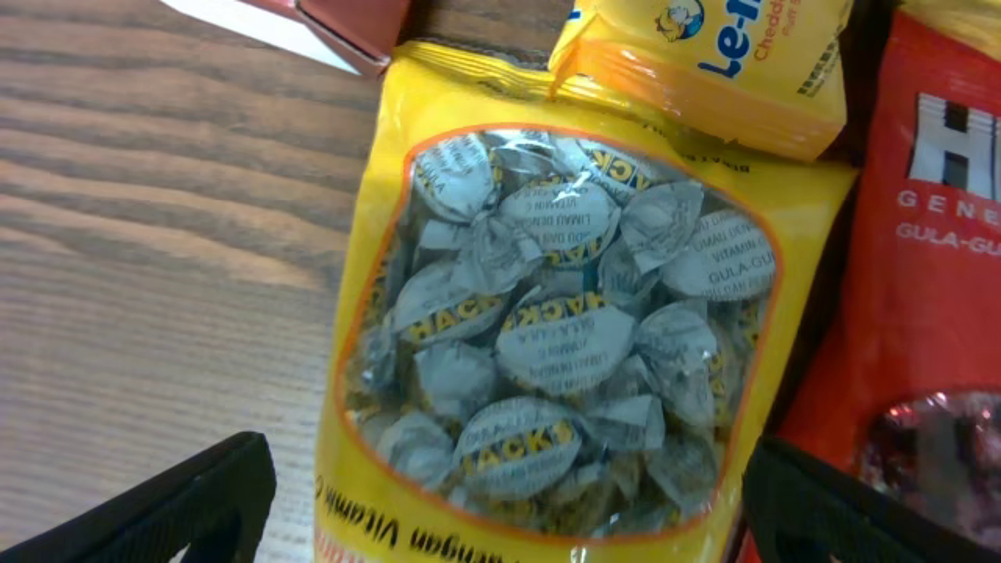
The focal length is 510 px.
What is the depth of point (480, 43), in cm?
13.0
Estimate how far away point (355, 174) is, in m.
0.14
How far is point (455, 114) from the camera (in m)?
0.11
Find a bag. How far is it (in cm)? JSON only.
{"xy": [585, 251], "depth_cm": 10.3}
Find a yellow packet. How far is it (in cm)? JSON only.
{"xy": [731, 61], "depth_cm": 10.3}
